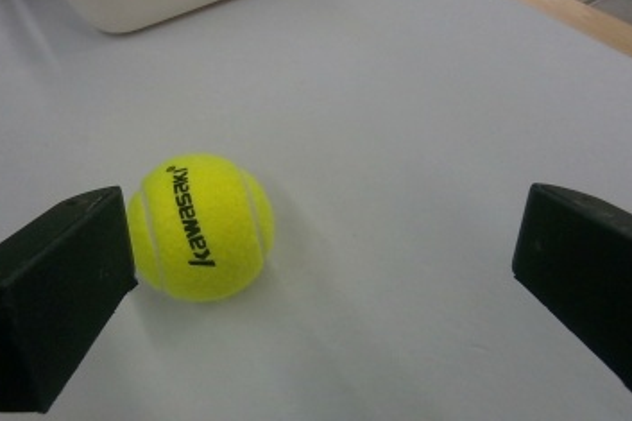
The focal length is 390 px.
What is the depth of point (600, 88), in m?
0.30
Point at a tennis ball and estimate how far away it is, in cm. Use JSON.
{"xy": [199, 210], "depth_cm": 15.1}
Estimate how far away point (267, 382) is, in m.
0.17
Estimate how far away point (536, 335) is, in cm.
18.8
